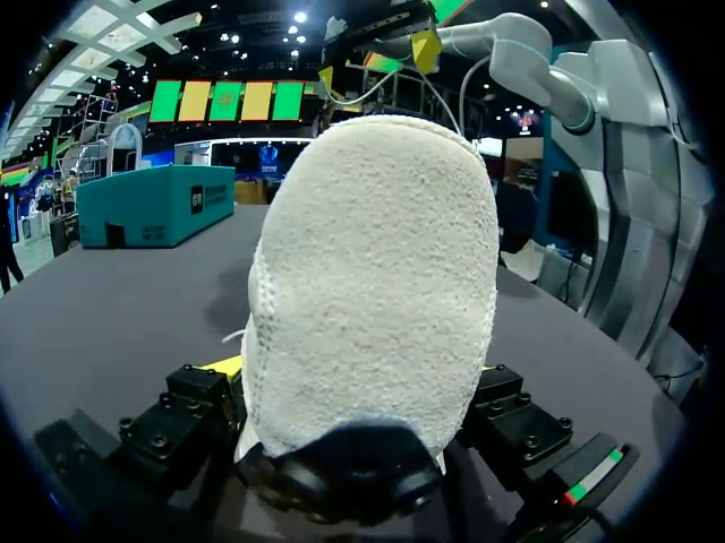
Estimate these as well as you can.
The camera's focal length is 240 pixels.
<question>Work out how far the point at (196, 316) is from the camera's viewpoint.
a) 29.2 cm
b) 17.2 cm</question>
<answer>b</answer>
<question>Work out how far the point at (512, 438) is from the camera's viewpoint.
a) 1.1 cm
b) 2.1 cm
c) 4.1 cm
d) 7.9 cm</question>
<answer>c</answer>
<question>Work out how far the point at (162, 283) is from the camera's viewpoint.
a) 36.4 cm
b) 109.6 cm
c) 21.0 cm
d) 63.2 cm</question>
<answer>c</answer>
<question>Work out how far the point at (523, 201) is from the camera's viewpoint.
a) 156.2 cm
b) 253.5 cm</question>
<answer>b</answer>
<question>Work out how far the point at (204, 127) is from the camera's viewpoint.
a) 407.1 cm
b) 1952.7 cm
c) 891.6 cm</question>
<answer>a</answer>
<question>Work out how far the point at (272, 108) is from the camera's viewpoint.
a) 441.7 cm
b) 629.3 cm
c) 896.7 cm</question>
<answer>a</answer>
